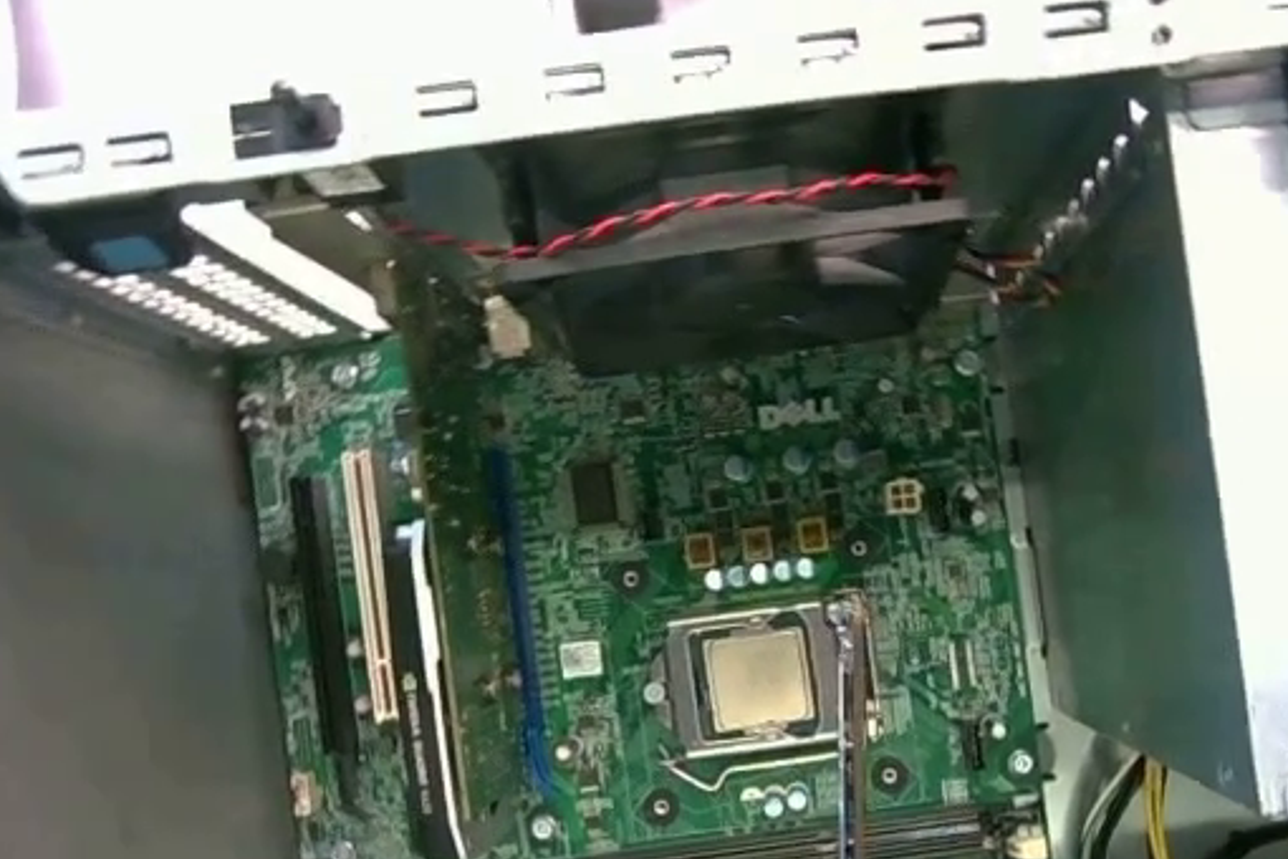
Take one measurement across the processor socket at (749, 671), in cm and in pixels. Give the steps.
Real size ≈ 4.5 cm
Endpoints: (741, 611), (760, 751)
Size in the image = √((760 − 741)² + (751 − 611)²) = 141 px
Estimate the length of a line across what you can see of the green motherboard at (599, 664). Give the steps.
Real size ≈ 24.2 cm
Endpoints: (280, 696), (1021, 624)
Size in the image = √((1021 − 280)² + (696 − 624)²) = 744 px
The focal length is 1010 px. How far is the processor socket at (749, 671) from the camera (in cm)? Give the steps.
Depth = focal length × real size ÷ size in the image = 1010 × 4.5 ÷ 141 = 32.2 cm
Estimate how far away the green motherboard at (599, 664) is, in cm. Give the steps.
Depth = focal length × real size ÷ size in the image = 1010 × 24.2 ÷ 744 = 32.9 cm
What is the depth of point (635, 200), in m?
0.188
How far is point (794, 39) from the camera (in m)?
0.171
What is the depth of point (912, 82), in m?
0.172
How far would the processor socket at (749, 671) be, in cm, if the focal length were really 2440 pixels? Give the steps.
Depth = focal length × real size ÷ size in the image = 2440 × 4.5 ÷ 141 = 77.9 cm
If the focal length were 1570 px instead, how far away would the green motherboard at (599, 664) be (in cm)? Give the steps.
Depth = focal length × real size ÷ size in the image = 1570 × 24.2 ÷ 744 = 51.1 cm
